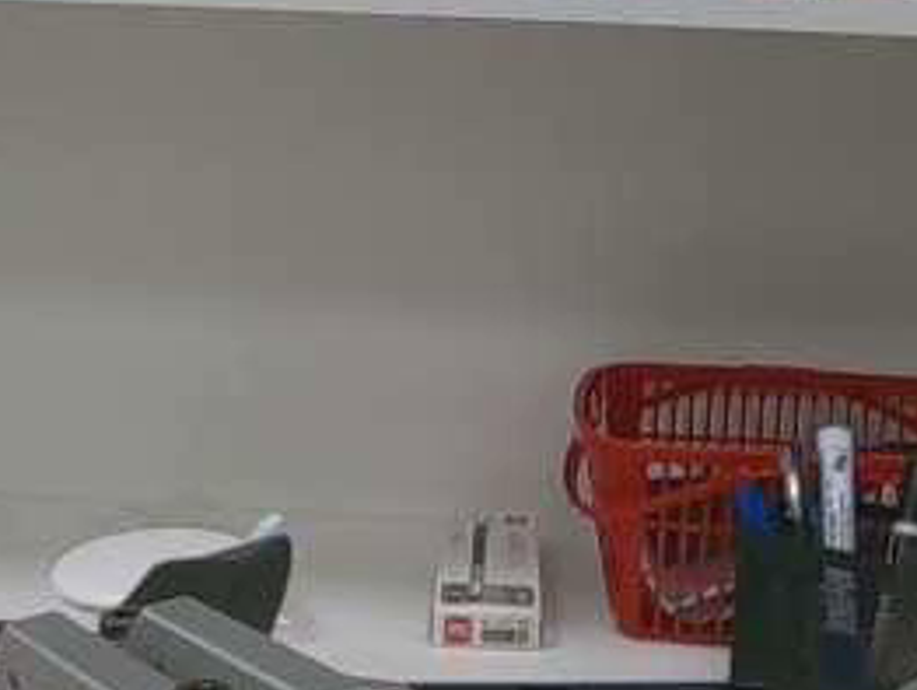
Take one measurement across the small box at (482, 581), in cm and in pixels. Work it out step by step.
Actual size ≈ 5.7 cm
Opposite edges: (435, 581), (540, 581)
Size in pixels = 540 - 435 = 105 px
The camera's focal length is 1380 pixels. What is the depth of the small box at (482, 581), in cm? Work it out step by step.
Distance = focal length · actual size / size in pixels = 1380 · 5.7 / 105 = 74.9 cm
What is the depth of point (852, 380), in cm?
86.4
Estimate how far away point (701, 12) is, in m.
0.600
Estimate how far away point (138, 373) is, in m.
0.896
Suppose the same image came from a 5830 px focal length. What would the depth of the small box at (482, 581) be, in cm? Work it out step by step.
Distance = focal length · actual size / size in pixels = 5830 · 5.7 / 105 = 316.5 cm
